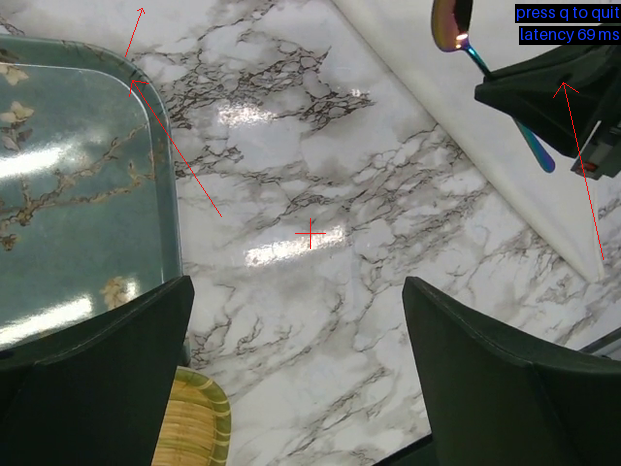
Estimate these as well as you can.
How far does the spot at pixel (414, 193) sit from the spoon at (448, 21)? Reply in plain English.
They're about 168 millimeters apart.
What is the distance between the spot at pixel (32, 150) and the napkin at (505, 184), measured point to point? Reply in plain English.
415 millimeters
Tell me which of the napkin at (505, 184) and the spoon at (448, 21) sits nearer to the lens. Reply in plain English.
The spoon, I think.
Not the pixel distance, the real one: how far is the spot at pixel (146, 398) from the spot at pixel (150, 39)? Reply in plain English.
228 millimeters or so.
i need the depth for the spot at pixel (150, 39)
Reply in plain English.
244 millimeters, roughly.
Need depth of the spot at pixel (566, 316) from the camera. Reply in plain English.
About 517 millimeters from the camera.
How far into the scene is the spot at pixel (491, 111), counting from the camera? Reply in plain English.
That's 377 millimeters.
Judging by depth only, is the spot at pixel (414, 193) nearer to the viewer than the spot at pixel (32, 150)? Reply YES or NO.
NO
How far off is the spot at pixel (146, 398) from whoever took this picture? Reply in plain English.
It's roughly 108 millimeters from the lens.
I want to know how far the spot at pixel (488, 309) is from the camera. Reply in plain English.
I'd say 444 millimeters.
